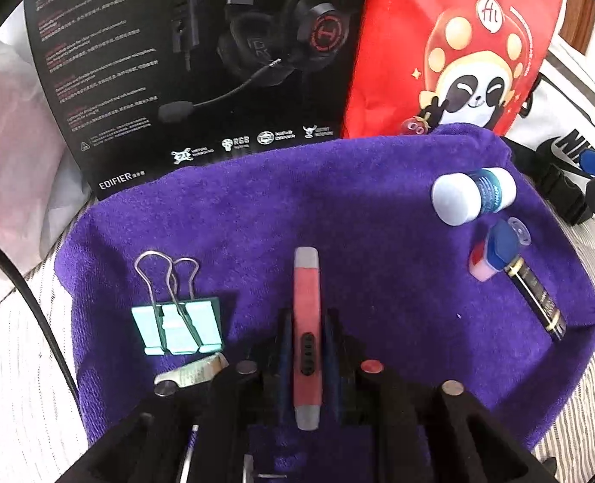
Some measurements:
Is the separation between the spot at pixel (473, 162) and the camera under 8cm?
no
Which object lies further away from the lens, the purple towel at pixel (355, 209) or the black headset box at pixel (191, 63)? Tell me briefly.
The more distant is the purple towel.
dist the green binder clip at pixel (178, 329) to the purple towel at pixel (355, 209)? Use centimetres. Tell me briefly.
roughly 12.3cm
What's the distance from my viewpoint to the green binder clip at pixel (178, 329)? Use centimetres. Tell me briefly.
Around 10.6cm.
